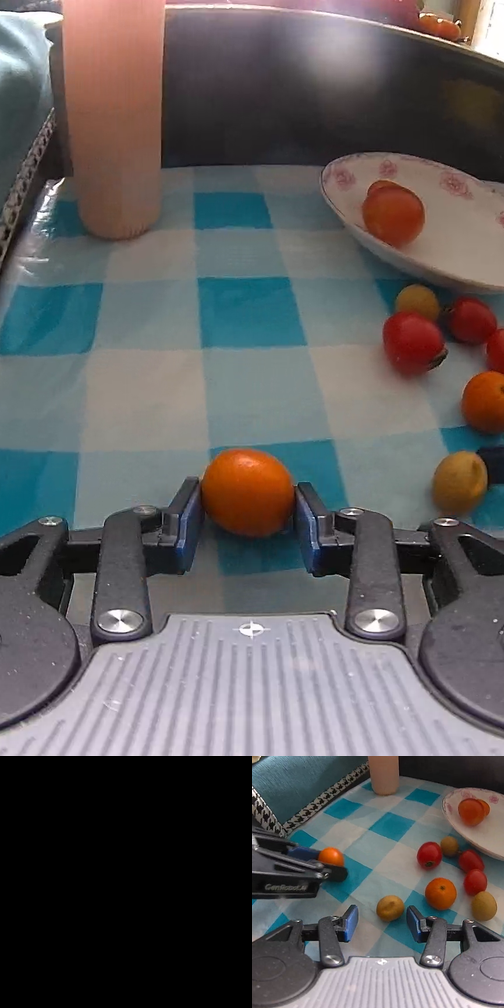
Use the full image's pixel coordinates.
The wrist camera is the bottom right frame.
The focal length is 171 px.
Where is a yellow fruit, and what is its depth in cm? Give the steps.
Location: (390, 908)
Endpoints: (377, 914), (402, 901)
Apparent size = √((402 - 377)² + (914 - 901)²) = 28 px
Actual size ≈ 2.8 cm
Distance from the camera = focal length · actual size / apparent size = 171 · 2.8 / 28 = 17.1 cm
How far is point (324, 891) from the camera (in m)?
0.200
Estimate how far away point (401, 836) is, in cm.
24.5
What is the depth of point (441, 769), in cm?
31.5
